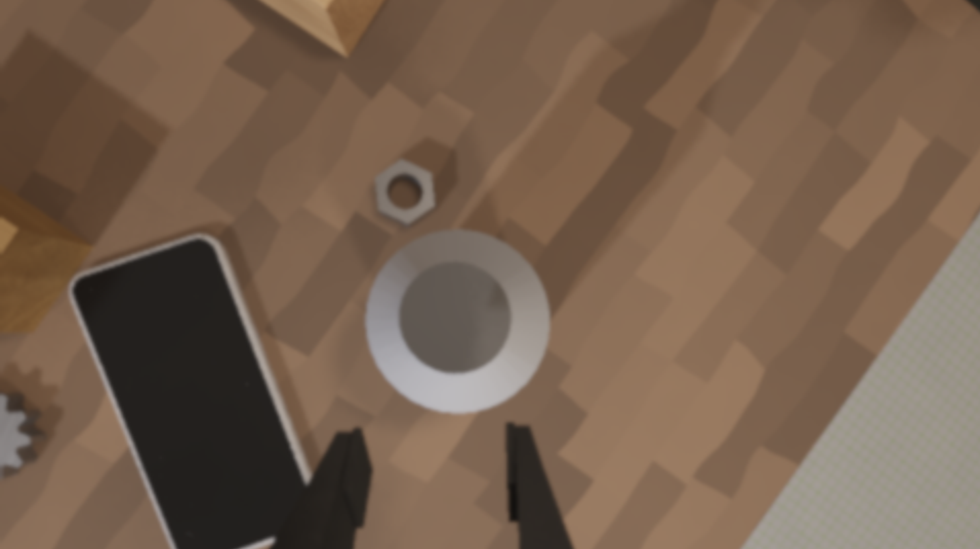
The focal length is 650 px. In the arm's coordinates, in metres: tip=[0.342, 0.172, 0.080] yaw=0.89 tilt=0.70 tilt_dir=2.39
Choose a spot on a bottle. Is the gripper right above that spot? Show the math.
Bottle: pixel (458, 320)
Spot straight below the gripper: (450, 406)
Offset right in the image ≈ 0.005 m
Offset up in the image ≈ 0.027 m
Image right, in the arm's axes = (cos(yaw), sin(yaw)) = (cos(0.89), sin(0.89)) = (0.629, 0.777)
Image up, in the arm's axes = (-sin(yaw), cos(yaw)) = (-0.777, 0.629)
Move = offset right × image right + offset up × image up = 0.005 × (0.629, 0.777) + 0.027 × (-0.777, 0.629) = (-0.018, 0.021) m
New position = tip + move = (0.342, 0.172) + (-0.018, 0.021) = (0.324, 0.193) m
Length of the move = √((-0.018)² + 0.021²) = 0.028 m
Lined up (within 0.02 m)? 0.028 ≥ 0.02, so no
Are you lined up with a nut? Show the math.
Nut: pixel (396, 177)
Spot straight below the gripper: (450, 406)
Offset right in the image ≈ -0.024 m
Offset up in the image ≈ 0.098 m
Image right, in the arm's axes = (cos(yaw), sin(yaw)) = (cos(0.89), sin(0.89)) = (0.629, 0.777)
Image up, in the arm's axes = (-sin(yaw), cos(yaw)) = (-0.777, 0.629)
Move = offset right × image right + offset up × image up = -0.024 × (0.629, 0.777) + 0.098 × (-0.777, 0.629) = (-0.091, 0.043) m
New position = tip + move = (0.342, 0.172) + (-0.091, 0.043) = (0.251, 0.215) m
Length of the move = √((-0.091)² + 0.043²) = 0.101 m
Lined up (within 0.02 m)? 0.101 ≥ 0.02, so no
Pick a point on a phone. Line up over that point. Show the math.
Phone: pixel (193, 396)
Spot straight below the gripper: (450, 406)
Offset right in the image ≈ -0.122 m
Offset up in the image ≈ -0.001 m
Image right, in the arm's axes = (cos(yaw), sin(yaw)) = (cos(0.89), sin(0.89)) = (0.629, 0.777)
Image up, in the arm's axes = (-sin(yaw), cos(yaw)) = (-0.777, 0.629)
Move = offset right × image right + offset up × image up = -0.122 × (0.629, 0.777) + (-0.001) × (-0.777, 0.629) = (-0.076, -0.095) m
New position = tip + move = (0.342, 0.172) + (-0.076, -0.095) = (0.266, 0.077) m
Length of the move = √((-0.076)² + (-0.095)²) = 0.122 m
Already lined up (within 0.02 m)? 0.122 ≥ 0.02, so no
